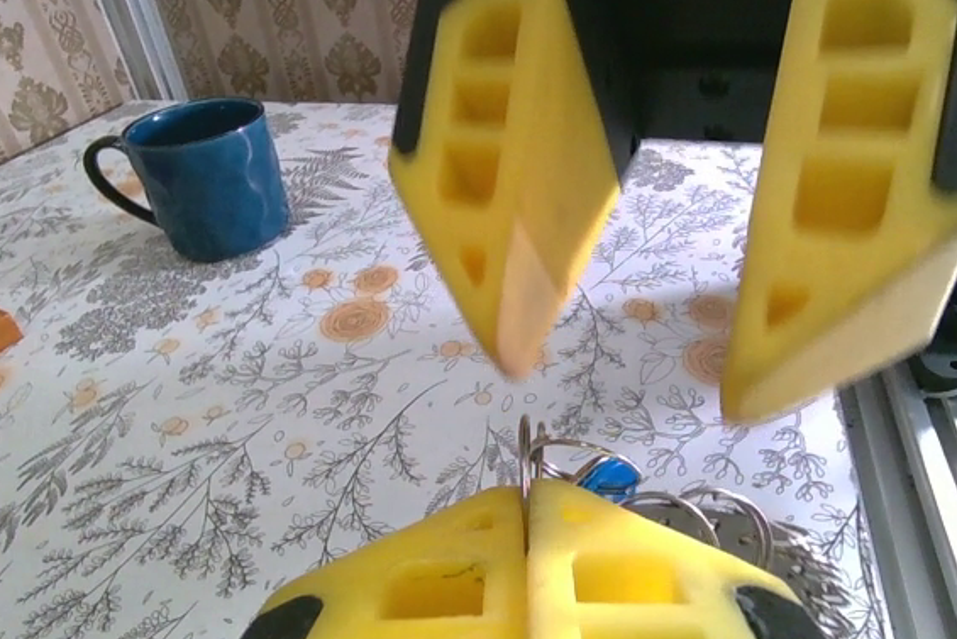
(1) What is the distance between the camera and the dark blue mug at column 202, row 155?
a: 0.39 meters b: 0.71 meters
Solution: a
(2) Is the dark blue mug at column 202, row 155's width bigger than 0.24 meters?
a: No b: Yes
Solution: a
